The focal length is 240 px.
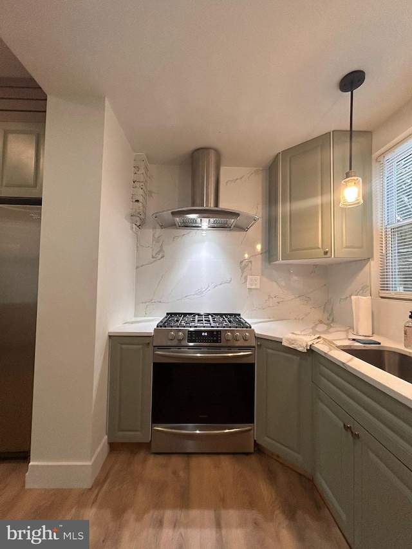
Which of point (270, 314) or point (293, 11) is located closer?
point (293, 11)

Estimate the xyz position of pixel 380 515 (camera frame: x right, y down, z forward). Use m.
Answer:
(0.64, 0.88, 0.87)

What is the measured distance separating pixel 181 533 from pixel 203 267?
6.08ft

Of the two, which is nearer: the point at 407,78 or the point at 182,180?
the point at 407,78

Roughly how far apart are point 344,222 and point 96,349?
198cm

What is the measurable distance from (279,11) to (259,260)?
1.76m

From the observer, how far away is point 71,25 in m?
1.12

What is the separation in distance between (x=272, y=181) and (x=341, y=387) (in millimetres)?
1866

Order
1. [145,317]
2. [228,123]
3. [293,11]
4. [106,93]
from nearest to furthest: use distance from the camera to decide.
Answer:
1. [293,11]
2. [106,93]
3. [228,123]
4. [145,317]

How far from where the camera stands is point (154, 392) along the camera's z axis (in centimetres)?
173

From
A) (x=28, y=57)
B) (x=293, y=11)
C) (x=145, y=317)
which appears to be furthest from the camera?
(x=145, y=317)

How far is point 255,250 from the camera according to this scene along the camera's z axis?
248 cm

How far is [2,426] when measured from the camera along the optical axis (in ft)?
5.21

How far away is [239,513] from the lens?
1.29 m

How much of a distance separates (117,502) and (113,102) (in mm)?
2440

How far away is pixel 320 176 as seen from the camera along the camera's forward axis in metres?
1.89

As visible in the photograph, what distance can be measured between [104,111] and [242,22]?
95cm

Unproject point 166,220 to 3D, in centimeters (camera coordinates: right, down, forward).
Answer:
(-36, -49, 217)

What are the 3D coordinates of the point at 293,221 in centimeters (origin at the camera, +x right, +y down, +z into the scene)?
(75, -45, 204)

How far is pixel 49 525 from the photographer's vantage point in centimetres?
119

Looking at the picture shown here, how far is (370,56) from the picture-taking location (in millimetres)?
1241

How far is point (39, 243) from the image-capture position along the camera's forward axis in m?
1.60

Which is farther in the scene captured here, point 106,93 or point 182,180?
point 182,180
